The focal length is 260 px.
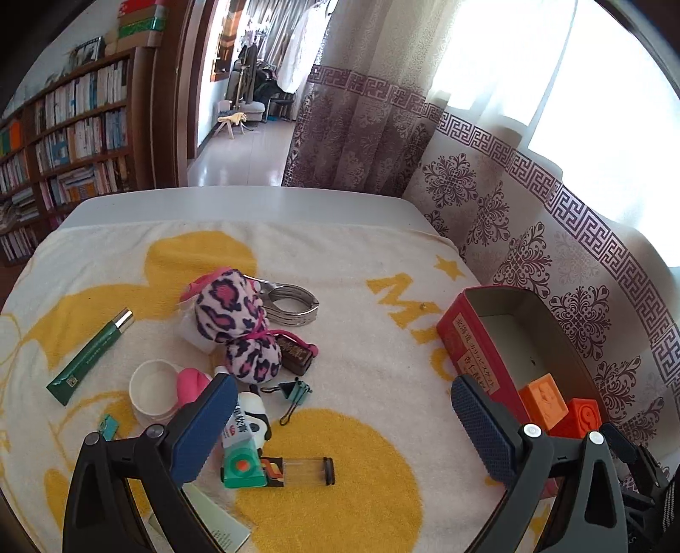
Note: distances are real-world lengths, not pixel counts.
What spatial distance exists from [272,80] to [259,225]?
4115 mm

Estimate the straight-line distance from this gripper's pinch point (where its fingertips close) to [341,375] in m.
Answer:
0.104

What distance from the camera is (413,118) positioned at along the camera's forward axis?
17.80 inches

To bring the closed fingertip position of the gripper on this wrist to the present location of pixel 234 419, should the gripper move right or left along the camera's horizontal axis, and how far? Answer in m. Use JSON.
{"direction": "left", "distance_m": 0.071}

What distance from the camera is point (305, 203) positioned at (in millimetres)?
446

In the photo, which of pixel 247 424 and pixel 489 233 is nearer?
pixel 247 424

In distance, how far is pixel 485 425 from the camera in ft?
0.238

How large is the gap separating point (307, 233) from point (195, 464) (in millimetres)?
341

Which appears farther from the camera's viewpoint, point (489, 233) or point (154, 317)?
point (489, 233)

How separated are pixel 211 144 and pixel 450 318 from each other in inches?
129.61

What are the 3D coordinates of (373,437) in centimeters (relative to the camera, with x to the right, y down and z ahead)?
(2.4, 11.3, 19.4)

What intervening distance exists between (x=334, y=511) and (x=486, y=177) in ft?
1.950

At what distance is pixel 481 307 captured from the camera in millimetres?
312

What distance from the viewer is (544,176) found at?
291mm

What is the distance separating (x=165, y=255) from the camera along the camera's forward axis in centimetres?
27.3

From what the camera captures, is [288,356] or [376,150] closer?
[288,356]

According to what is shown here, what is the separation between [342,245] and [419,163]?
12.99 inches

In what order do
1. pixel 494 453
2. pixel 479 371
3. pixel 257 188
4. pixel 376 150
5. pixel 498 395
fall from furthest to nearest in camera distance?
1. pixel 376 150
2. pixel 257 188
3. pixel 479 371
4. pixel 498 395
5. pixel 494 453

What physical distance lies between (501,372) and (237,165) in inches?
102.57

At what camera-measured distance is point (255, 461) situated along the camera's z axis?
0.414ft

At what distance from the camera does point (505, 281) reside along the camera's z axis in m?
0.358

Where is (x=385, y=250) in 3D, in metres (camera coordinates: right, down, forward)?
(0.062, -0.073, 0.382)

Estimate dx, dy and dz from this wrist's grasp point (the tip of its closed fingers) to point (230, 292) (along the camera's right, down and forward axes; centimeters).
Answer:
(-7.8, -3.9, 3.8)

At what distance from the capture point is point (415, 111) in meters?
0.440

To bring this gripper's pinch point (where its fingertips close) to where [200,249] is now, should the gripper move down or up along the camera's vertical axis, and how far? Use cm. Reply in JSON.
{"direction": "up", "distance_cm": 10.0}

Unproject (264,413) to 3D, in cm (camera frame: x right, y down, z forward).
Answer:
(-5.8, 8.3, 17.1)

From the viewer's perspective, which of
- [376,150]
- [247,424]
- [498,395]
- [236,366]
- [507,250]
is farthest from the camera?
[376,150]
